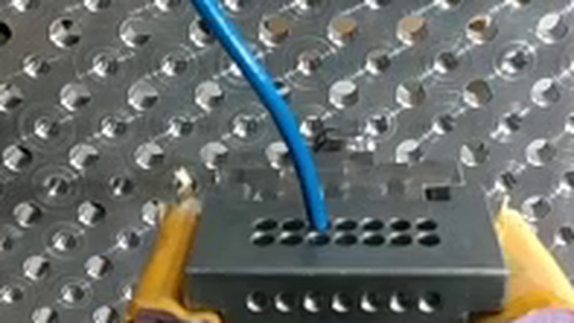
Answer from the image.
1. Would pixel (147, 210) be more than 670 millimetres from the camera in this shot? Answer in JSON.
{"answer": false}
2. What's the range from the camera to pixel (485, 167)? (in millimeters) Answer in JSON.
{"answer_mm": 271}
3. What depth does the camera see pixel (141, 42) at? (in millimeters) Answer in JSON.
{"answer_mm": 260}
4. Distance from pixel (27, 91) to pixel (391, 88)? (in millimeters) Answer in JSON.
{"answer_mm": 109}
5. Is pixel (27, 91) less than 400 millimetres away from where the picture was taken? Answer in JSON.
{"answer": true}
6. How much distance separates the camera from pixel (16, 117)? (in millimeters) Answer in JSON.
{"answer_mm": 272}
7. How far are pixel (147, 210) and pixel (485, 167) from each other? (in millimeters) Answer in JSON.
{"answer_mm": 108}
